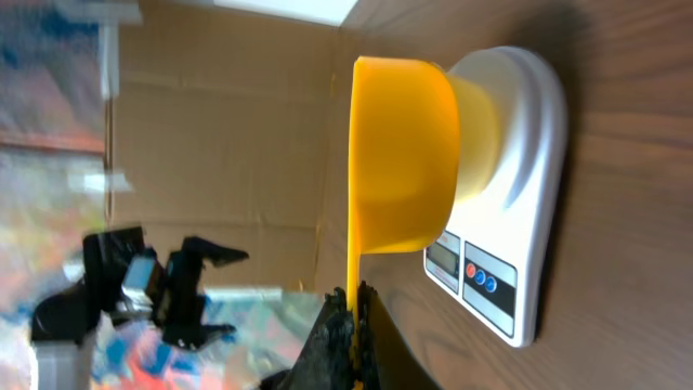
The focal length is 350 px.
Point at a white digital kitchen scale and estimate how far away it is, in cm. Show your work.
Location: (484, 258)
Edge pixels: (478, 319), (515, 48)
Apparent size = sqrt((515 - 478)^2 + (319 - 48)^2) = 274 px
Actual size ≈ 21.3 cm
Depth = focal length * actual size / apparent size = 350 * 21.3 / 274 = 27.2 cm
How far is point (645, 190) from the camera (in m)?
0.186
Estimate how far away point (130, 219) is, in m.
0.986
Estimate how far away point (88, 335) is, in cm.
44.8
